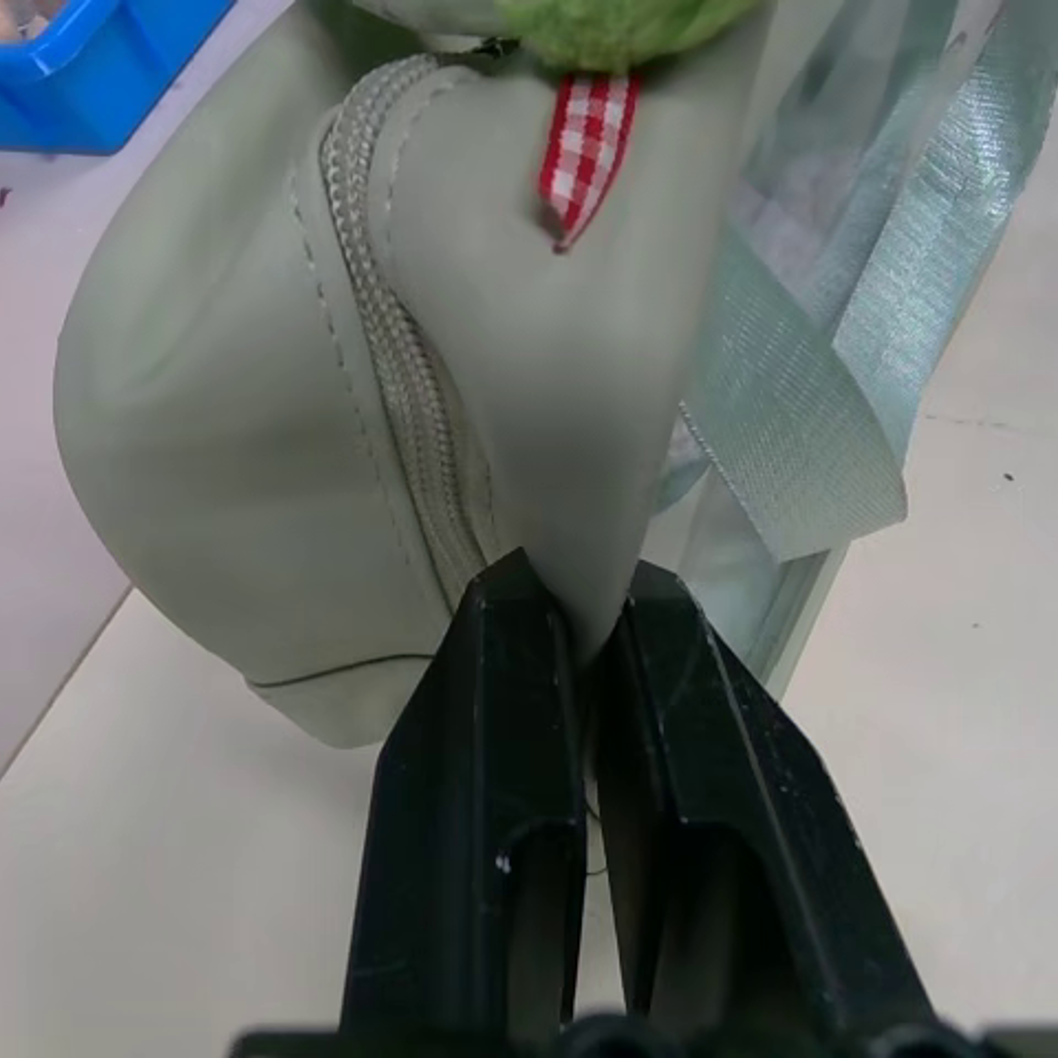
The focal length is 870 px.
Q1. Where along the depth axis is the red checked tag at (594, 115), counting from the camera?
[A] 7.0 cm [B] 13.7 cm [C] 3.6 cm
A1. A

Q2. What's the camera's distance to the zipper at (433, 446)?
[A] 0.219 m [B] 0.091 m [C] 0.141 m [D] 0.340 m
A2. B

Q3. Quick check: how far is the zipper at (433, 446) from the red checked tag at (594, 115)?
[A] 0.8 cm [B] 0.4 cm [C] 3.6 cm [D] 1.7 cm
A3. C

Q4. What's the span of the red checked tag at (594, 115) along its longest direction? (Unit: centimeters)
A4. 1.5 cm

